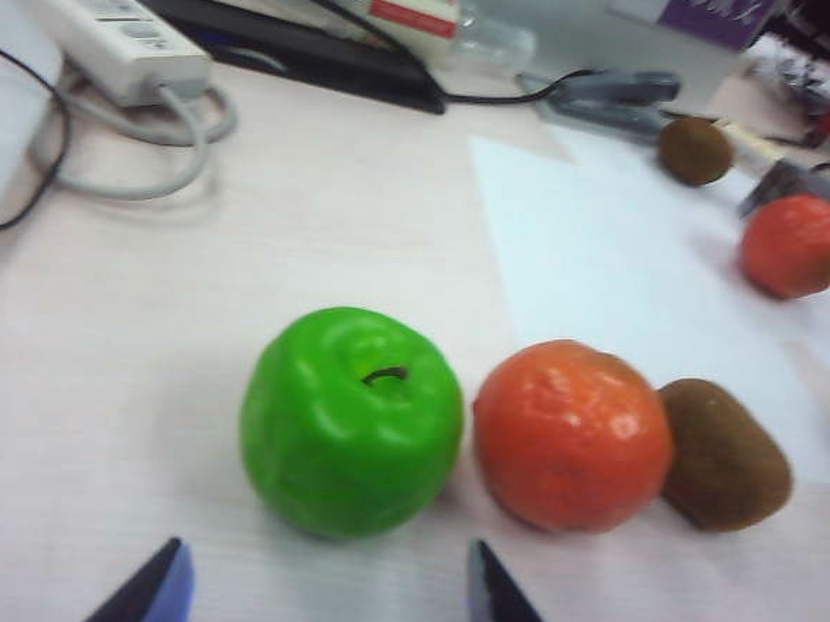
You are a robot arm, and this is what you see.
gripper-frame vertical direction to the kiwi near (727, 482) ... down
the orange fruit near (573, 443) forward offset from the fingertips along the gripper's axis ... 11.2cm
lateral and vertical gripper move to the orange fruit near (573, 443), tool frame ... right 7.4cm and down 8.0cm
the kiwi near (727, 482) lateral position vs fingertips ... right 15.3cm
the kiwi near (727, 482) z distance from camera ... 27.7cm
